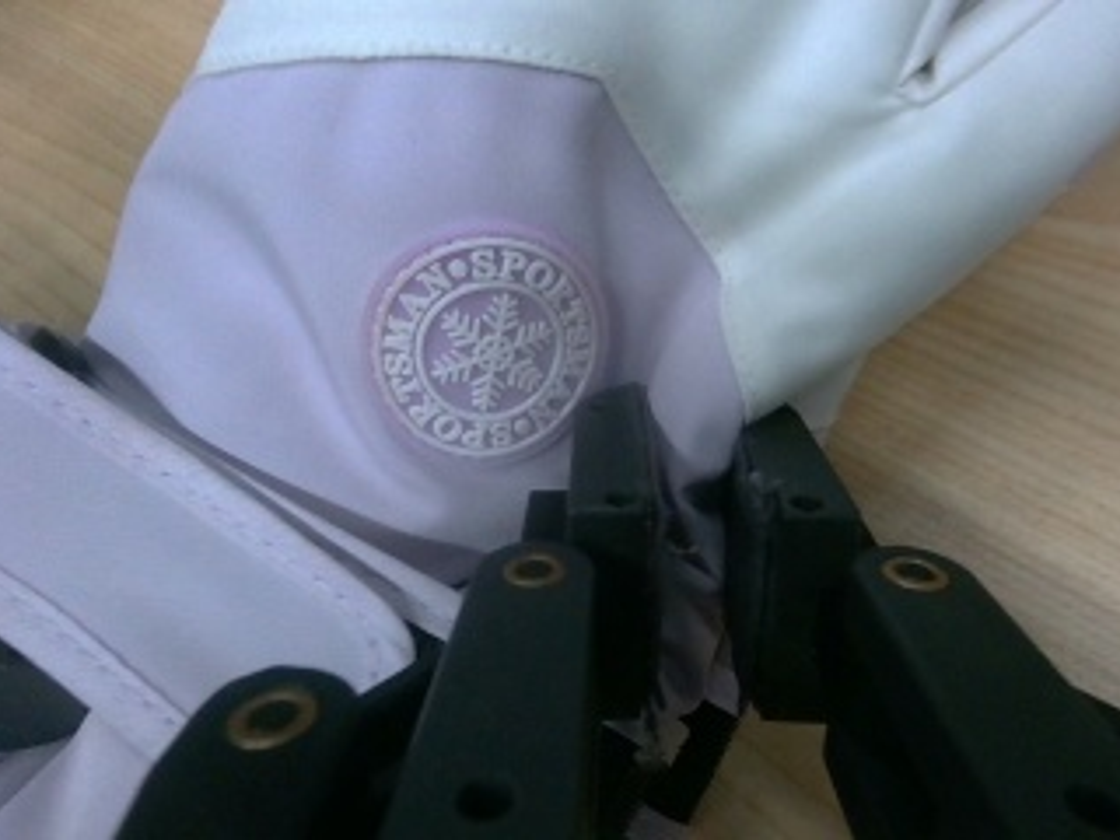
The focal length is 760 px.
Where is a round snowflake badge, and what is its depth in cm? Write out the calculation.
Location: (491, 348)
Edge pixels: (431, 443), (531, 243)
Span in pixels = sqrt((531 - 431)**2 + (443 - 243)**2) = 224 px
True span ~ 2.7 cm
Depth = focal length * true span / span in pixels = 760 * 2.7 / 224 = 9.2 cm
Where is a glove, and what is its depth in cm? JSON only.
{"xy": [302, 264], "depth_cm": 9.0}
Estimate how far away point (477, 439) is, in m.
0.094
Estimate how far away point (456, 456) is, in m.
0.094
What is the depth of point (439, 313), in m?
0.090
